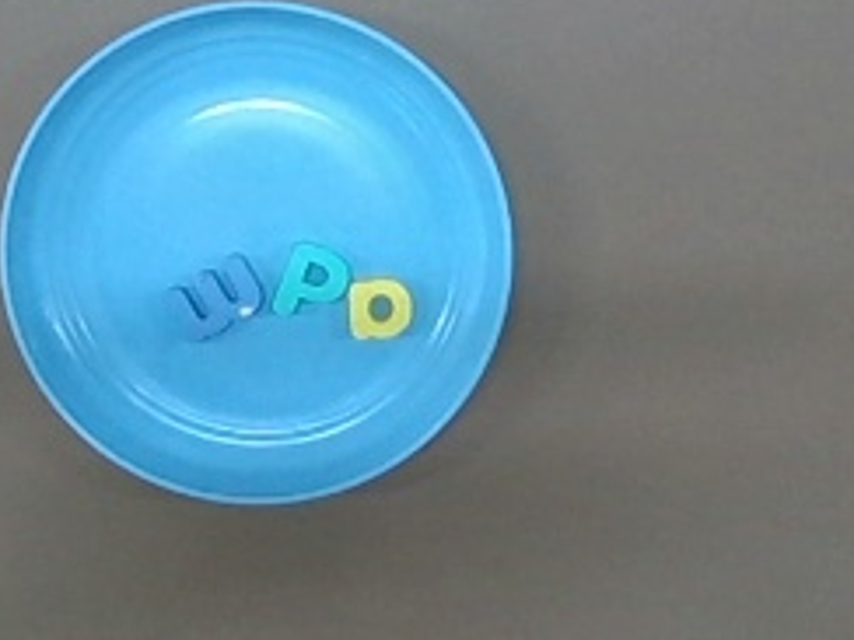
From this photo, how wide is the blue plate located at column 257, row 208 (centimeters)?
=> Close to 19.8 centimeters.
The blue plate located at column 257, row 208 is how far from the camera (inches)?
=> It's about 21.3 inches away.
